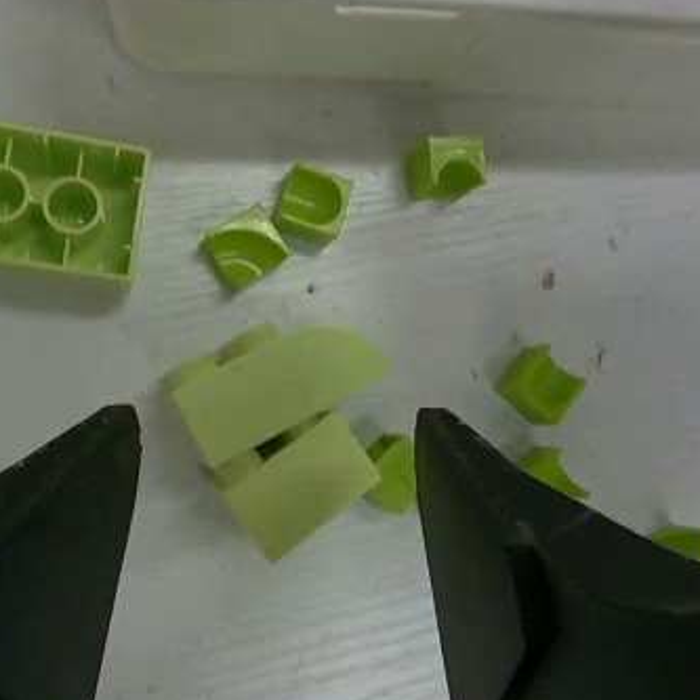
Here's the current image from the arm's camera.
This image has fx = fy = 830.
If the wrist camera were rolled a full turn about its viewing axis before the shot, which side of the lime-green lego seen at x=13, y=196 would the green lego seen at x=448, y=167 appear on, right or left? Return JSON.
Answer: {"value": "right"}
If every pixel's y were replaced by height minus y, which side would the lime-green lego seen at x=13, y=196 land on, left or right? Return JSON.
Answer: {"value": "left"}
